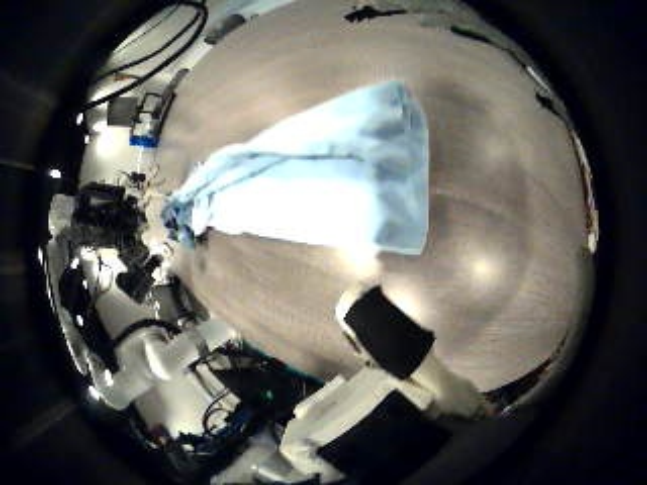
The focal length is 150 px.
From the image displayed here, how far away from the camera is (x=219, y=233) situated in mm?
269

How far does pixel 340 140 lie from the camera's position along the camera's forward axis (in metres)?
0.14

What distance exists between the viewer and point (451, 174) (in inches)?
4.47

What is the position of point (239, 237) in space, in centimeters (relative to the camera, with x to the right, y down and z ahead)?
(-13.6, -0.2, 24.3)

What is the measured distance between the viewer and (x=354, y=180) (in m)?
0.15

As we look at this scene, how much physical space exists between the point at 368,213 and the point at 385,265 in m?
0.06

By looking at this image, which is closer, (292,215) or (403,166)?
(403,166)

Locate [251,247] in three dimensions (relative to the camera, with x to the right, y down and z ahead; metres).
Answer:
(-0.108, 0.014, 0.233)

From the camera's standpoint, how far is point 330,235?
0.543 feet

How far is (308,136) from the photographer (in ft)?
0.51

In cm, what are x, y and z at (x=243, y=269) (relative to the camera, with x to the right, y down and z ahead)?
(-13.3, 5.5, 25.0)

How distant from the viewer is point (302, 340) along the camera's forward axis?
21.8 cm

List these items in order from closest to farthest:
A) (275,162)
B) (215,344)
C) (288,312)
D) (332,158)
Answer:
1. (332,158)
2. (275,162)
3. (288,312)
4. (215,344)

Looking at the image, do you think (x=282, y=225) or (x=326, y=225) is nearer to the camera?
(x=326, y=225)

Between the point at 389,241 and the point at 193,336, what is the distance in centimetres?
57.4

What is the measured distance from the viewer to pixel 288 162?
17.2cm

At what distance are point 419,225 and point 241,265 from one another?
270 mm

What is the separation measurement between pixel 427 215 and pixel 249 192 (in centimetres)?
22.1

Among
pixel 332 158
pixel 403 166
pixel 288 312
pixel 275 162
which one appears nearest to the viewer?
pixel 403 166

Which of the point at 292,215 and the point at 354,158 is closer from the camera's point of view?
the point at 354,158

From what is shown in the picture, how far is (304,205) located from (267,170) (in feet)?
0.24

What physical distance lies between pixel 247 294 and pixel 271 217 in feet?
0.53

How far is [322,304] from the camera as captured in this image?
0.19 metres
